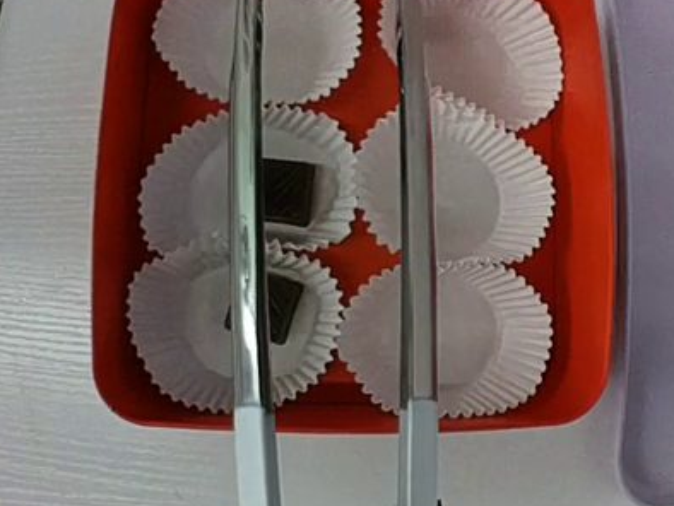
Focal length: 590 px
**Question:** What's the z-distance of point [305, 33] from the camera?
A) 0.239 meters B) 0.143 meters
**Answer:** A

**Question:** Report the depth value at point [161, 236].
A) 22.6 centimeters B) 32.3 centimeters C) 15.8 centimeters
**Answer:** A

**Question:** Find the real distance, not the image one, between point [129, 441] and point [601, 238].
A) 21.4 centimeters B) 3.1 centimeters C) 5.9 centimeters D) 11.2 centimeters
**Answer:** A

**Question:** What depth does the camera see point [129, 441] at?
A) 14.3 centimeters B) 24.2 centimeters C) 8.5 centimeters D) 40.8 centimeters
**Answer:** B

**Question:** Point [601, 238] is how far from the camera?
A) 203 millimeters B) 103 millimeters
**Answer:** A

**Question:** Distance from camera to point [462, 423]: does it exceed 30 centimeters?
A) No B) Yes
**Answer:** A

